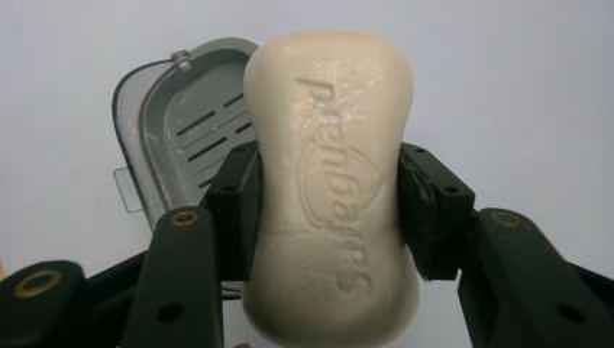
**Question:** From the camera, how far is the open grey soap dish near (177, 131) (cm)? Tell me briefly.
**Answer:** 17.2 cm or so.

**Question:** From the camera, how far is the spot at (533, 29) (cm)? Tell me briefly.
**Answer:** 22.4 cm or so.

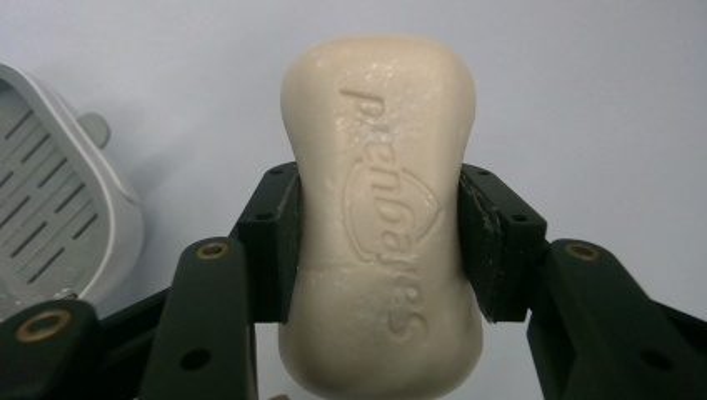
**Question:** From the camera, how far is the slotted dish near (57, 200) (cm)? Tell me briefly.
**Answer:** 17.1 cm or so.

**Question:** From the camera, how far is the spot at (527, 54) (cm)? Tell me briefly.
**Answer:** 23.8 cm or so.

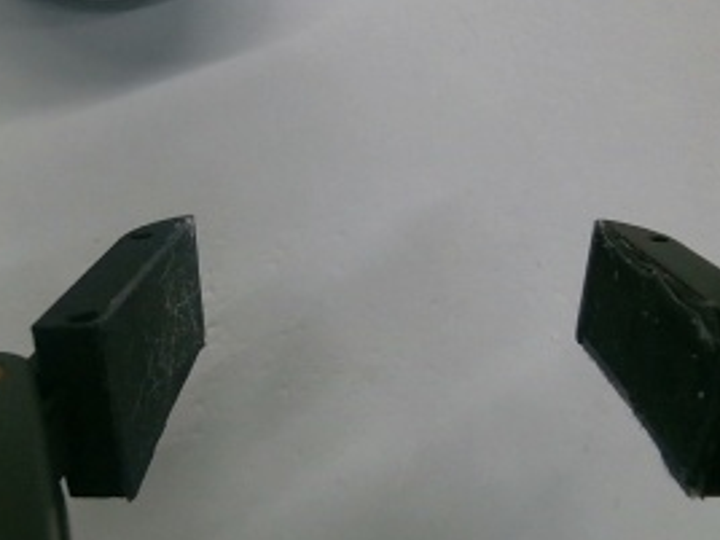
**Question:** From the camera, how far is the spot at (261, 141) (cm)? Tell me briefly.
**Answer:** 15.9 cm or so.

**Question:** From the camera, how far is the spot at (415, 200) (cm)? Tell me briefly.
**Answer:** 16.1 cm or so.

